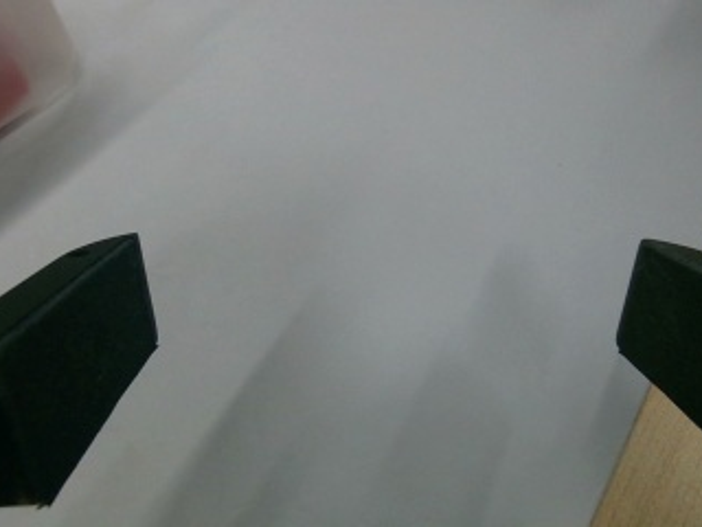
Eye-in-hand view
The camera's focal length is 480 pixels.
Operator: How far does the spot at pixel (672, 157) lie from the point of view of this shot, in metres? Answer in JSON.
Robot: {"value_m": 0.157}
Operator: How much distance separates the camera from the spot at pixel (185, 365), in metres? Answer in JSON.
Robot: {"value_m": 0.130}
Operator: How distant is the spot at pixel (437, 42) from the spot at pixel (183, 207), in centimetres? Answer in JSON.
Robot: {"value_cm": 12.0}
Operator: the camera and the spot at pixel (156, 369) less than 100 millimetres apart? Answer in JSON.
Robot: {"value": false}
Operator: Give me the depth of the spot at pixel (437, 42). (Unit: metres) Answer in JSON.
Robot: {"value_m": 0.192}
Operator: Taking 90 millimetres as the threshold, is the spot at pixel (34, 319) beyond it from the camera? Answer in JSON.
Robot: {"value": false}
